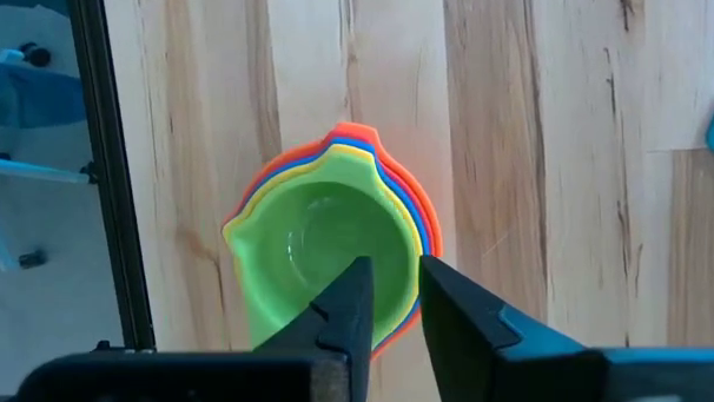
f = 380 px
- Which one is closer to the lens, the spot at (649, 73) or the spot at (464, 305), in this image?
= spot at (464, 305)
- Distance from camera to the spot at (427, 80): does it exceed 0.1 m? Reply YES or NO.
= YES.
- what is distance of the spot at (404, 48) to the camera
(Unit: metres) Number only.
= 0.190
